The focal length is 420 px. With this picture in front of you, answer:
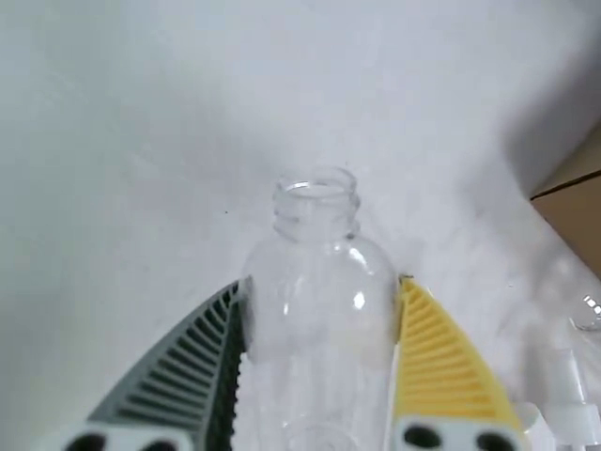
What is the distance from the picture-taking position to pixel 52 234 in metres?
0.197

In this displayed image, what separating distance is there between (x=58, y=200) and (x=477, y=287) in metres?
0.210

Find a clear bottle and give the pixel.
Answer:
[319, 318]

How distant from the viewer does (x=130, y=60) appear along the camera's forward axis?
0.740ft

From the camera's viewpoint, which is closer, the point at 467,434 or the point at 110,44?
the point at 467,434

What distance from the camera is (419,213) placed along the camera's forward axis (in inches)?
8.80

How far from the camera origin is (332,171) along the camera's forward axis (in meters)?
0.223

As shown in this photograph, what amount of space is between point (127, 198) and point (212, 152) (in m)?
0.047

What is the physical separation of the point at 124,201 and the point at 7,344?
7.8cm

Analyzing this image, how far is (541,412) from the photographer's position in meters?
0.201

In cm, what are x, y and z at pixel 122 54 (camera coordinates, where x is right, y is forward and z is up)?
(-9.5, 22.6, 9.1)

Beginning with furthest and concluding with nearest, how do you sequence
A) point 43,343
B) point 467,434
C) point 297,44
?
point 297,44, point 43,343, point 467,434

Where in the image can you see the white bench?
(142, 113)

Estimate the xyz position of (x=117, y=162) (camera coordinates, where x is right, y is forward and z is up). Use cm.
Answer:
(-9.1, 21.0, 3.2)

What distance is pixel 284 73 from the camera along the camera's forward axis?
23.5 centimetres

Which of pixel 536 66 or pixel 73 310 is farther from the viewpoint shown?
pixel 536 66

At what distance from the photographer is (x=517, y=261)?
22.4cm

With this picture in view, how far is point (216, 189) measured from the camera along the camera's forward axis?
0.212 meters

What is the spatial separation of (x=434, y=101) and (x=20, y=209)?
221 mm
